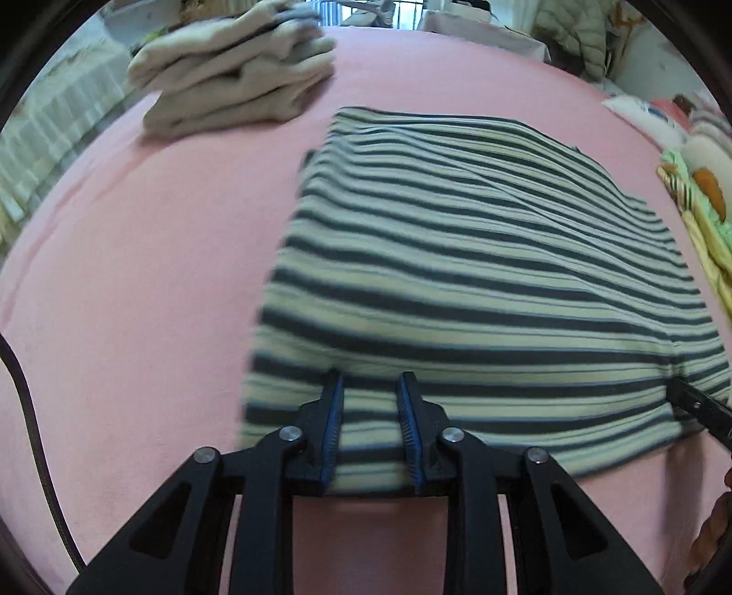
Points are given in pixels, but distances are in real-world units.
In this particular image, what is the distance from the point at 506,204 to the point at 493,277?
76mm

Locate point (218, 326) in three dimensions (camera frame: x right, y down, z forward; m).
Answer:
(-0.077, 0.009, 0.136)

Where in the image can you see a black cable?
[32, 425]

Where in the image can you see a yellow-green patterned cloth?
[700,219]

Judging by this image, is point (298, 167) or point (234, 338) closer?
point (234, 338)

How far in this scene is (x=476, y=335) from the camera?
0.120 m

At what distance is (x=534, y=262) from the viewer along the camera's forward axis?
14.6 cm

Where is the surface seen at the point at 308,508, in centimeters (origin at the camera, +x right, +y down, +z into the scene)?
(-2.4, 8.6, 9.7)

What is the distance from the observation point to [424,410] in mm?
93

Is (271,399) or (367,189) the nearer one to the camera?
(271,399)

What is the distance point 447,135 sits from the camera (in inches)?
8.42

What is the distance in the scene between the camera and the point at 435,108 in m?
0.267

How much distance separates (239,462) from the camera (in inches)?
2.70

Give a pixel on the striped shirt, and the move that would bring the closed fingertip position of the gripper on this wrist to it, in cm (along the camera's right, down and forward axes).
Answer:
[481, 274], offset (6.2, -5.3, 0.8)

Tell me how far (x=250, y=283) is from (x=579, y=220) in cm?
25.3

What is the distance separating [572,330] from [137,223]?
31.7cm

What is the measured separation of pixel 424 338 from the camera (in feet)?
0.390

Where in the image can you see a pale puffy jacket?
(576, 32)

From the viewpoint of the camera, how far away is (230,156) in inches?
8.39

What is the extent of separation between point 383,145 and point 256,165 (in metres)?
0.107

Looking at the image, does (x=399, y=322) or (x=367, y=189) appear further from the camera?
(x=367, y=189)

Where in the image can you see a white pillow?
[641,112]

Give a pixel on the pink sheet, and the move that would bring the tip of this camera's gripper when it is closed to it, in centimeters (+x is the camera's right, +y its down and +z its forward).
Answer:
(137, 256), offset (-16.8, -7.4, 2.5)
